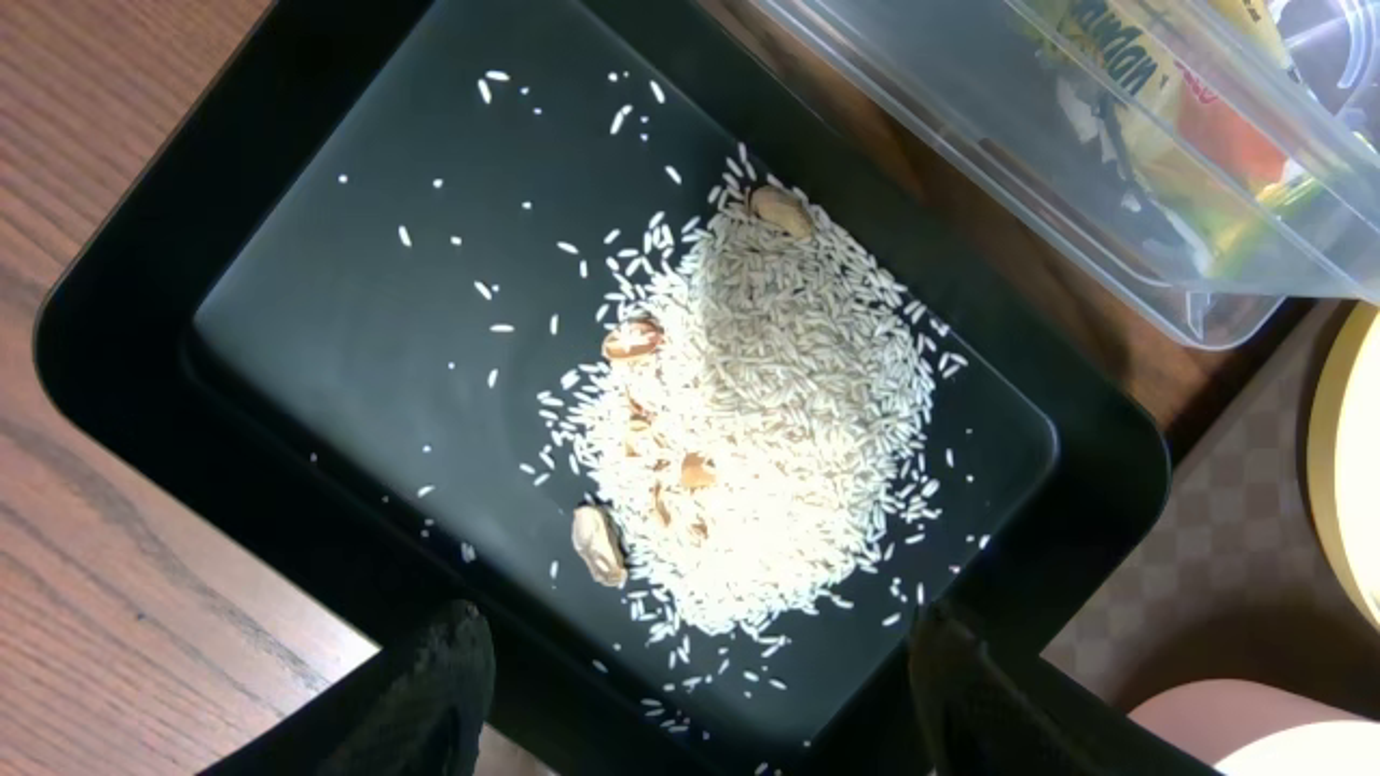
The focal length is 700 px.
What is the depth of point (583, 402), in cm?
22.5
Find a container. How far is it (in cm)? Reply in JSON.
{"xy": [1161, 121], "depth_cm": 16.9}
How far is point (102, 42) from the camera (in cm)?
20.8
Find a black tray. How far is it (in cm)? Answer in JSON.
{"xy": [274, 406], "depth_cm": 22.1}
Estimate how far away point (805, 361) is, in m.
0.224
